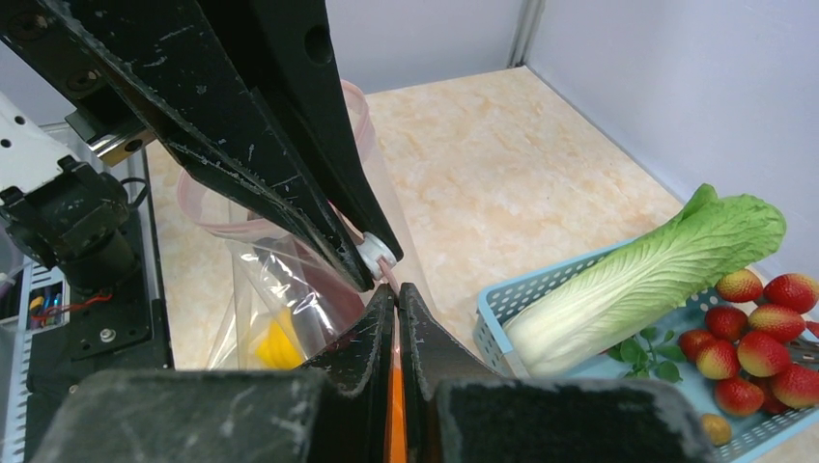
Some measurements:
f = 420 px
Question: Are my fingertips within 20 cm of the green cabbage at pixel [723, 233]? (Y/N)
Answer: N

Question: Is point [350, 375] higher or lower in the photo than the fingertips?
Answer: lower

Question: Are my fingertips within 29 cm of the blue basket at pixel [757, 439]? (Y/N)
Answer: N

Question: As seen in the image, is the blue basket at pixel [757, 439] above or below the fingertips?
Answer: below

